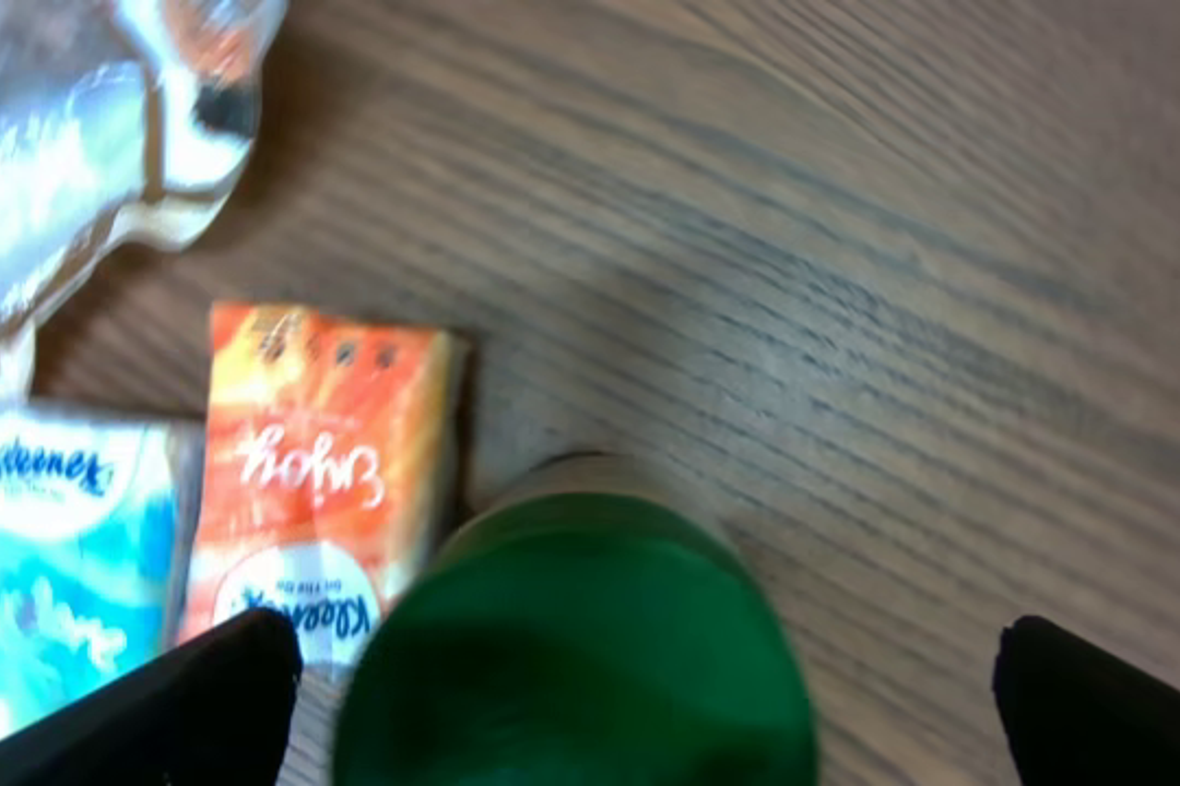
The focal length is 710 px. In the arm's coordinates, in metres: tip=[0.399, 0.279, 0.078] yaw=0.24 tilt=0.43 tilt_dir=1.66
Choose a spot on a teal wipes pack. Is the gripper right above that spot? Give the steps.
Teal wipes pack: pixel (84, 479)
Spot straight below the gripper: (661, 650)
Offset right in the picture: about -0.115 m
Offset up in the picture: about 0.016 m
Picture right, in the arm's axes = (cos(yaw), sin(yaw)) = (cos(0.24), sin(0.24)) = (0.971, 0.238)
Picture up, in the arm's axes = (-sin(yaw), cos(yaw)) = (-0.238, 0.971)
Move = offset right * picture right + offset up * picture up = -0.115 * (0.971, 0.238) + 0.016 * (-0.238, 0.971) = (-0.115, -0.012) m
New position = tip + move = (0.399, 0.279) + (-0.115, -0.012) = (0.284, 0.267) m
Distance to move = sqrt((-0.115)^2 + (-0.012)^2) = 0.116 m
Lined up (within 0.02 m)? 0.116 >= 0.02, so no
